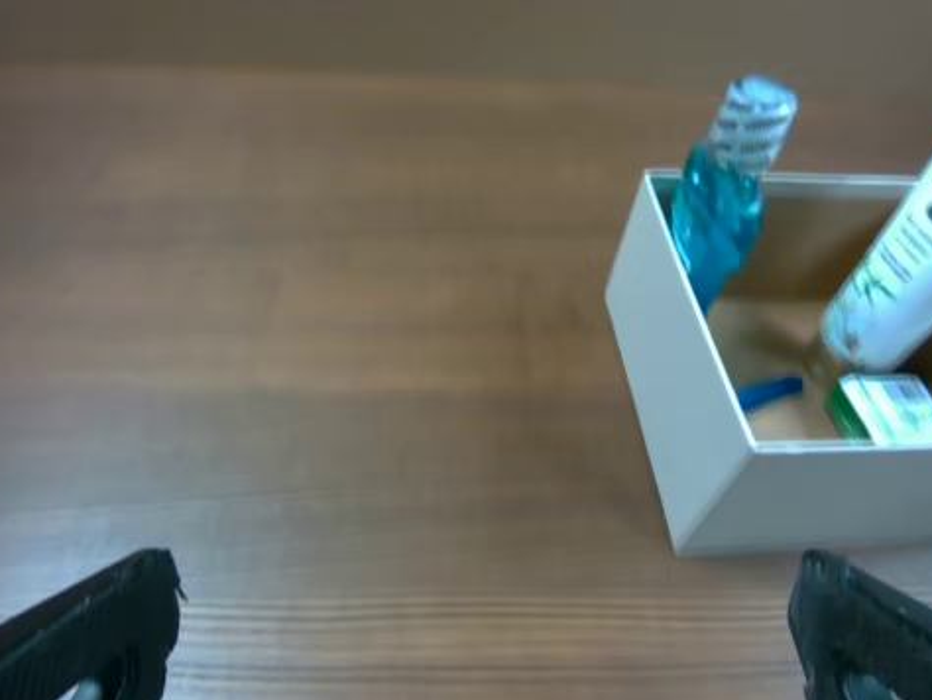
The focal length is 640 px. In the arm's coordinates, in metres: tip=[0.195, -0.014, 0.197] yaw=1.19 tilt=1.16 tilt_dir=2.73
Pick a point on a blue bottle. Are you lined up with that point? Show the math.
Blue bottle: pixel (716, 205)
Going straight down, the gripper lands: below the picture
Gap right in the picture ≈ 0.113 m
Gap up in the picture ≈ 0.215 m
Picture right, in the arm's axes = (cos(yaw), sin(yaw)) = (cos(1.19), sin(1.19)) = (0.372, 0.928)
Picture up, in the arm's axes = (-sin(yaw), cos(yaw)) = (-0.928, 0.372)
Move = gap right × picture right + gap up × picture up = 0.113 × (0.372, 0.928) + 0.215 × (-0.928, 0.372) = (-0.157, 0.185) m
New position = tip + move = (0.195, -0.014) + (-0.157, 0.185) = (0.038, 0.171) m
Length of the move = √((-0.157)² + 0.185²) = 0.243 m
Lined up (within 0.02 m)? 0.243 ≥ 0.02, so no
